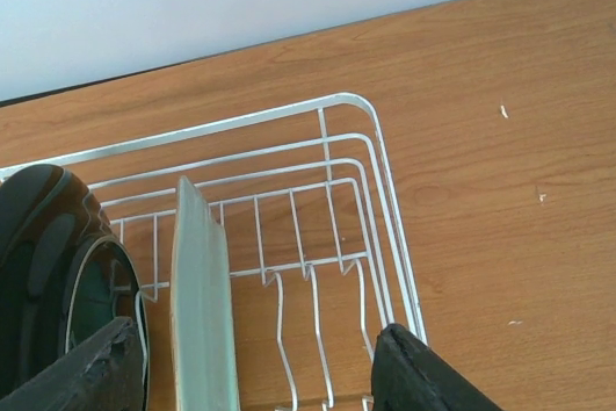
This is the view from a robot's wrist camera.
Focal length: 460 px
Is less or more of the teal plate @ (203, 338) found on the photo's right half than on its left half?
Less.

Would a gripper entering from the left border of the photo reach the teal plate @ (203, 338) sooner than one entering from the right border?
Yes.

